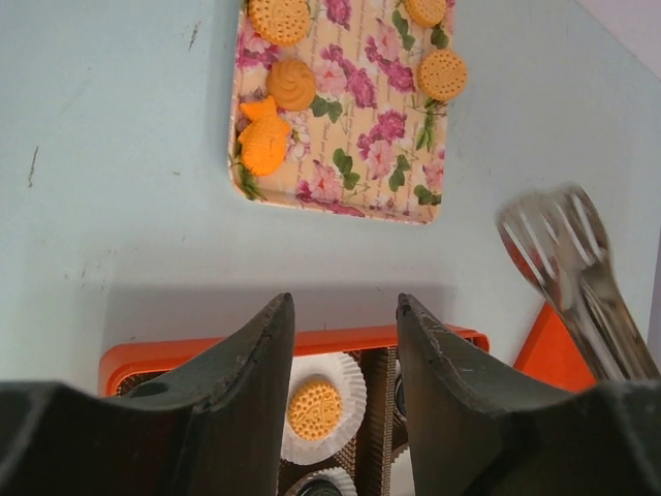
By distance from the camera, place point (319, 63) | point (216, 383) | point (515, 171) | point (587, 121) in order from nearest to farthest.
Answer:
point (216, 383), point (319, 63), point (515, 171), point (587, 121)

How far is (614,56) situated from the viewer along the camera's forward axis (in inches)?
24.65

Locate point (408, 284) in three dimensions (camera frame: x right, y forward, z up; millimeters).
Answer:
(77, 435, -36)

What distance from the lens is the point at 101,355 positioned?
0.30 metres

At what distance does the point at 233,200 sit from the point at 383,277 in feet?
0.52

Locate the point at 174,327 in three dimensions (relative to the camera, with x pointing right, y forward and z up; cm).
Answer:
(-11.2, 32.2, -5.7)

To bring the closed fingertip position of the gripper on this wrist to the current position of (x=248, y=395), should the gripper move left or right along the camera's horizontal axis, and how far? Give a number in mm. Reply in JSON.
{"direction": "left", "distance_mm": 19}

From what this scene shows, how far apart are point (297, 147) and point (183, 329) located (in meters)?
0.17

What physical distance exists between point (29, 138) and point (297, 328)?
22.7 cm

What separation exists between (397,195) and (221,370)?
0.35 m

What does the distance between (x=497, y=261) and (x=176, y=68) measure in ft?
1.25

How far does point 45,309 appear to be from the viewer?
0.28 metres

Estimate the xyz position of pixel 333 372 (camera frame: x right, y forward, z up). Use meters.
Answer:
(0.003, 0.382, -0.107)

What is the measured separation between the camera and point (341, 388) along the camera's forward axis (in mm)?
386

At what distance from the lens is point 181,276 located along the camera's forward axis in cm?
32.4

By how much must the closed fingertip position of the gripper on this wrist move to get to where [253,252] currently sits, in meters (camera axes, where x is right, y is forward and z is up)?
(-0.065, 0.202, 0.015)

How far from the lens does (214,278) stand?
0.34m

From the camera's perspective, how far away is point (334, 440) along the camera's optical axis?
38.0 cm

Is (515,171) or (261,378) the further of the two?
(515,171)

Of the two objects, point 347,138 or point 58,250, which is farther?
point 347,138

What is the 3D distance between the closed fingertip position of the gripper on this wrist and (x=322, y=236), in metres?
0.24

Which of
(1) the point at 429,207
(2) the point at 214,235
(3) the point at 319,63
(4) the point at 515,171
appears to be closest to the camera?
(2) the point at 214,235

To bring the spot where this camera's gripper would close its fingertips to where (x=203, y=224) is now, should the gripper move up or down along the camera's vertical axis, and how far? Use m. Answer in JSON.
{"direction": "up", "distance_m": 0.035}

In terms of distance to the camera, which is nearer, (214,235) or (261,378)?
(261,378)

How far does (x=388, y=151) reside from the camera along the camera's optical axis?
413mm

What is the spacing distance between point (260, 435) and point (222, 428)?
28mm

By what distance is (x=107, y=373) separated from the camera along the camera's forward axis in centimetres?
26.7
